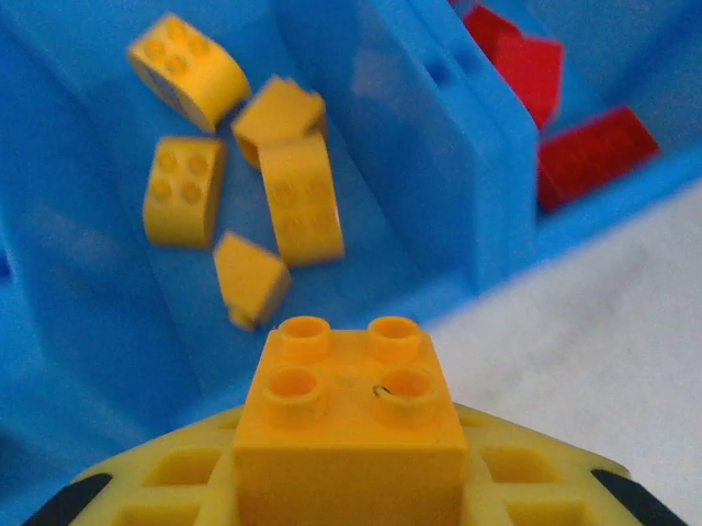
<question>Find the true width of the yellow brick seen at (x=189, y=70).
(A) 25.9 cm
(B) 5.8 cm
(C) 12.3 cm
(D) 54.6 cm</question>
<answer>(B)</answer>
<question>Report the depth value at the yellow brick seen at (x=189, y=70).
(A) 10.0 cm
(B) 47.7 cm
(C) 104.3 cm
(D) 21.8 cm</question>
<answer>(D)</answer>
